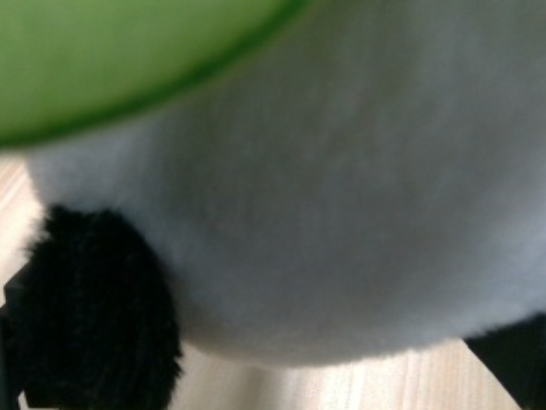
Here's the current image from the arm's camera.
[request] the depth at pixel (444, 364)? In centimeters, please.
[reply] 18.7 cm
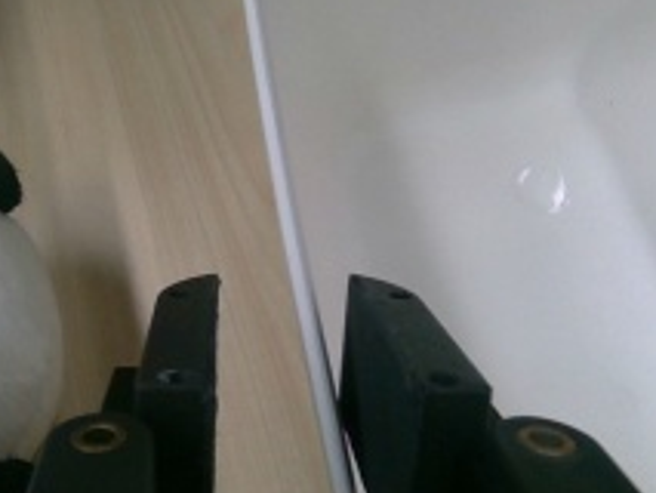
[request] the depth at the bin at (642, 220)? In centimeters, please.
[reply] 24.7 cm
